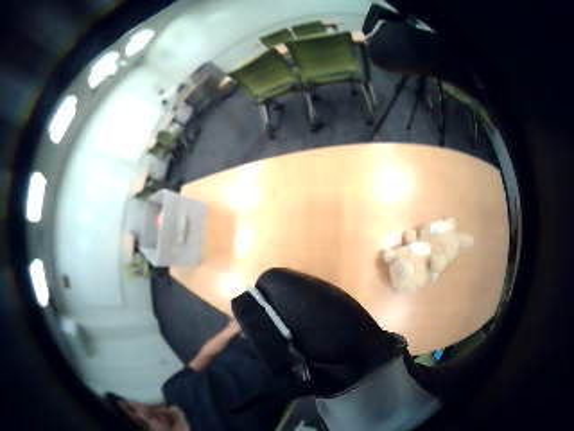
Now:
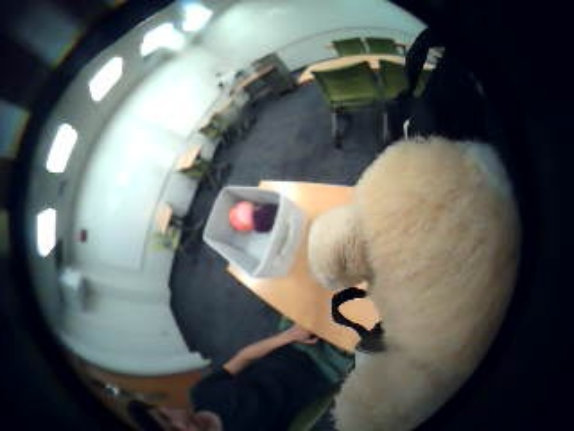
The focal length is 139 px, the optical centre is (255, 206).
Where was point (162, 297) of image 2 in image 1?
[151, 326]
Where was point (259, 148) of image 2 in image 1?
[204, 157]
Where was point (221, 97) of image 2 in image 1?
[165, 114]
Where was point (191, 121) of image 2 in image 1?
[140, 144]
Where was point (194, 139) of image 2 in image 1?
[144, 161]
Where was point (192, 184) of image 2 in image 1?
[149, 206]
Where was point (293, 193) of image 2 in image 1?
[200, 188]
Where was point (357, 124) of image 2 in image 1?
[288, 112]
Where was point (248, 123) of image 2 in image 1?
[193, 134]
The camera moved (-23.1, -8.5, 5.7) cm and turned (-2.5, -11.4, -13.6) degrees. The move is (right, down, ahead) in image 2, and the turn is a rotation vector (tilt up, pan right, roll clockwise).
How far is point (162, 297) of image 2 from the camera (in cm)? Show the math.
Match in image 1: (151, 326)
Lens distortion: too large to triangulate
Depth by eye ≈ 241.7 cm
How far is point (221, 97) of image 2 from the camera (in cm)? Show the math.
Match in image 1: (165, 114)
Lens distortion: too large to triangulate
Depth by eye ≈ 293.1 cm
